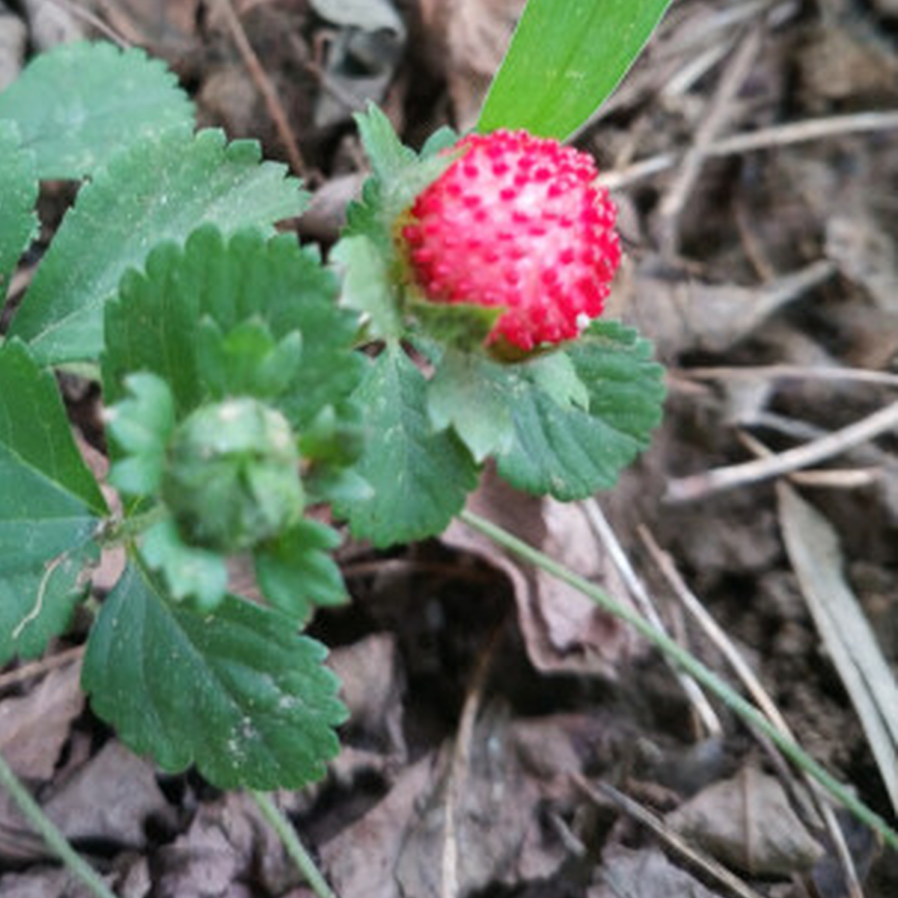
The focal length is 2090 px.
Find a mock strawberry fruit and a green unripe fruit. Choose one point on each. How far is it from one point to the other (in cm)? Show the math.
Mock strawberry fruit: pixel (515, 239), depth ~ 11.7 cm
Green unripe fruit: pixel (233, 477), depth ~ 10.7 cm
Offset in the image plane ~ 2.0 cm
Depth offset = 11.7 - 10.7 = 1.0 cm
Distance = sqrt(offset in the image plane**2 + depth offset**2) = sqrt(2.0**2 + 1.0**2) = 2.2 cm
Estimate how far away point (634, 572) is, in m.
0.151
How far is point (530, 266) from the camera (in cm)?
11.7
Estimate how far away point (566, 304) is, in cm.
11.8
